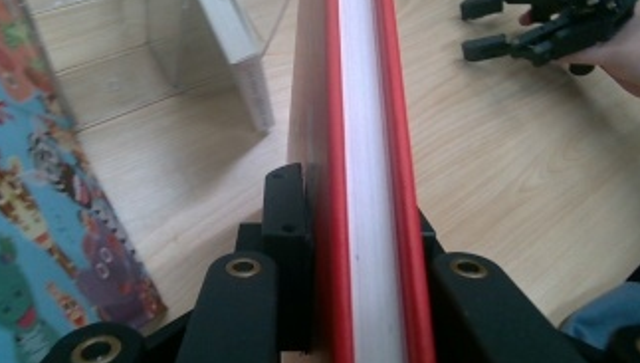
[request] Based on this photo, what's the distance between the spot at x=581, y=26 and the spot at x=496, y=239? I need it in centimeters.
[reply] 19.6 centimeters
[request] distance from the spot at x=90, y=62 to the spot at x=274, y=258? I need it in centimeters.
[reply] 30.2 centimeters
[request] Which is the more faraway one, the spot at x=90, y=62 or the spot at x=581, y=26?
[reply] The spot at x=581, y=26
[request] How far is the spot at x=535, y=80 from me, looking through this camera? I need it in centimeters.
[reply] 48.6 centimeters
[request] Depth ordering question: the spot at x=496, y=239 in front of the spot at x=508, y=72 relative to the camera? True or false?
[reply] True
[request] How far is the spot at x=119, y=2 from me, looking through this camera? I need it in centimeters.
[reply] 33.7 centimeters
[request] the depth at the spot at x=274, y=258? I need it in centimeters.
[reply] 8.2 centimeters
